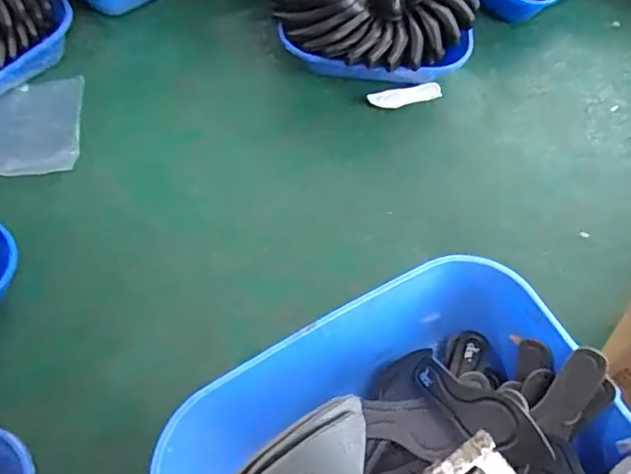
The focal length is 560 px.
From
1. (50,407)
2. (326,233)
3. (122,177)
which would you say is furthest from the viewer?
(122,177)

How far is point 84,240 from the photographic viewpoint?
1715mm

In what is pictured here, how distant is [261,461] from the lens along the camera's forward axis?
0.339 meters

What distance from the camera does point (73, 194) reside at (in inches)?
70.31

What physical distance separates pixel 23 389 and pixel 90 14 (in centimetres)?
113.8

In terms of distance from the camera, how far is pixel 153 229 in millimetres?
1718

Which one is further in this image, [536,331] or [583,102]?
[583,102]

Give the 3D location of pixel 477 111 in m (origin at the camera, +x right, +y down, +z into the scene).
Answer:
(0.493, -0.380, 1.670)

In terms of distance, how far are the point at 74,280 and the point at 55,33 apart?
70.5 cm

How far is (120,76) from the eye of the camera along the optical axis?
1816 millimetres

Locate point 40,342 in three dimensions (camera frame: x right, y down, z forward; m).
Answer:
(-0.693, 0.269, 1.514)

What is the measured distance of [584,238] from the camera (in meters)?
1.477

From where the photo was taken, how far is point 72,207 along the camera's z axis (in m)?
1.780

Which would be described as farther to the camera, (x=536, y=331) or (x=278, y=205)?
(x=278, y=205)

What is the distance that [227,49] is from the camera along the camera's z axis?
5.967 ft

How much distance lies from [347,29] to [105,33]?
0.806 metres

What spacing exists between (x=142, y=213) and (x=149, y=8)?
0.675 meters

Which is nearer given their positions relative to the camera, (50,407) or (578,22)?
(50,407)

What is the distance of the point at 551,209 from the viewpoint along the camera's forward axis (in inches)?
59.73

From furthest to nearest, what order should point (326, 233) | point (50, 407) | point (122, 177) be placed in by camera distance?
1. point (122, 177)
2. point (326, 233)
3. point (50, 407)

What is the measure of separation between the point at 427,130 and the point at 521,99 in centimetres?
33.6

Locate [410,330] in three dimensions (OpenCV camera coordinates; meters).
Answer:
(0.154, 0.150, 0.896)

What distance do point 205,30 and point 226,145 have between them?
388mm
